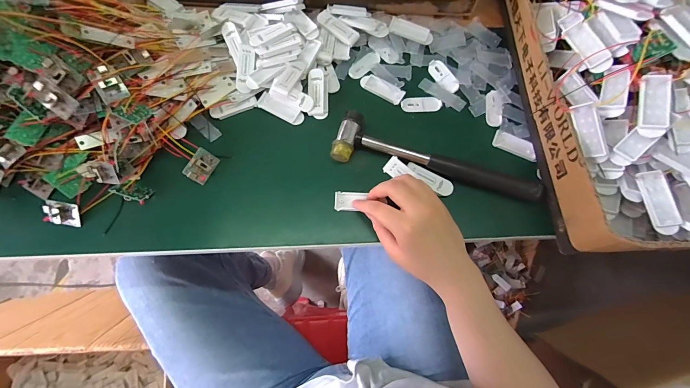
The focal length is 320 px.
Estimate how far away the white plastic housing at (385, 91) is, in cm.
40.4
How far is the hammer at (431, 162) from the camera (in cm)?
36.6
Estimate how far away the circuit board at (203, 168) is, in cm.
36.1
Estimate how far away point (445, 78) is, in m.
0.404
